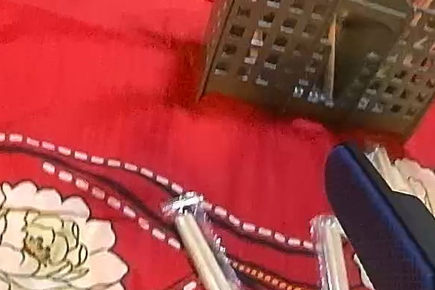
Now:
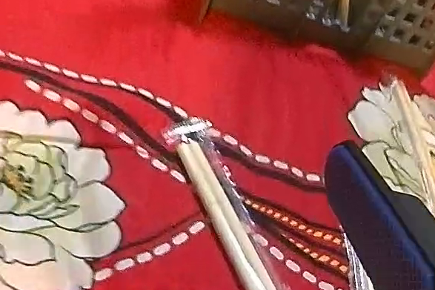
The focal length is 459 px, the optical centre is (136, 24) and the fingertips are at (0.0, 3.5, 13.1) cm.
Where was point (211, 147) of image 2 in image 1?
[204, 218]
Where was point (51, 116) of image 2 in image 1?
[65, 194]
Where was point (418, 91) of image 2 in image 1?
[399, 155]
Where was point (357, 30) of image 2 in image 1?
[341, 104]
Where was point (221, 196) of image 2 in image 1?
[210, 259]
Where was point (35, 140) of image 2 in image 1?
[52, 214]
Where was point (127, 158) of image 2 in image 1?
[130, 229]
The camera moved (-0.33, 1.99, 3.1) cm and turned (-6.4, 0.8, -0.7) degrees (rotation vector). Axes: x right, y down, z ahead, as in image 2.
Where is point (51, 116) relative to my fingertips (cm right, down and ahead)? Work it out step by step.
Match in image 1: (65, 194)
Lens distortion: too large to triangulate
Depth ≈ 19.1 cm
Right of the camera ≈ -3.6 cm
Down from the camera ≈ 4.0 cm
Offset = (right, down, depth) - fingertips = (-3.6, 4.0, 19.1) - (0.0, 3.5, 13.1) = (-3.6, 0.5, 6.0) cm
Would closing now pinch that exact spot? no
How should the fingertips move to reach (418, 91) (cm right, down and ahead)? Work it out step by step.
Match in image 1: (399, 155)
Lens distortion: noticeable, but triangulation still works here
With the camera's turn undone = (399, 155) rotated by (6.4, -0.8, 0.7) degrees = (383, 103)
Parallax in x = 383 - 418 = -35 px
Pixels from centre = 383 - 136 = 247 px
Depth = (focal length × move right - pixels from centre × move ahead) / parallax = (459 × (-0.33) - 247 × 3.1) / (-35) = (-151.47 - 765.7) / (-35) = -917.17 / (-35) = 26.2 cm
Right of the camera ≈ 18.8 cm
Down from the camera ≈ 4.5 cm
Offset = (right, down, depth) - fingertips = (18.8, 4.5, 26.2) - (0.0, 3.5, 13.1) = (18.8, 1.0, 13.1) cm
Would closing now pinch that exact spot? no
